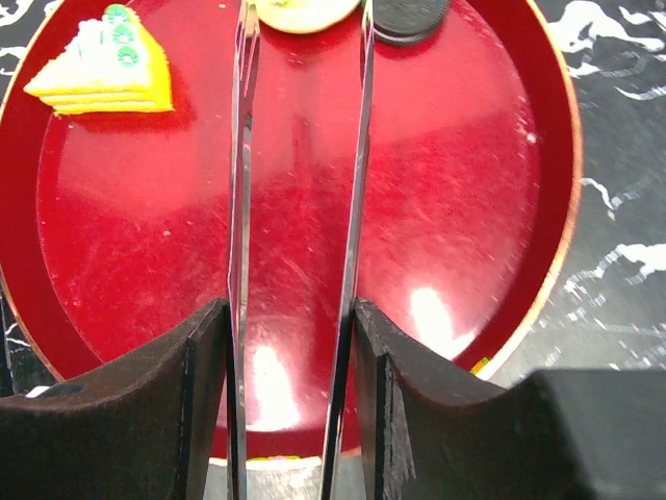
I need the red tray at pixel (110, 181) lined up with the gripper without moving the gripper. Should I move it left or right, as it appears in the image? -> right
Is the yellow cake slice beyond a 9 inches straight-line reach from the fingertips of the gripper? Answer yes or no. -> no
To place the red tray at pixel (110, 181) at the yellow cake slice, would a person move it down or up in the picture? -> up
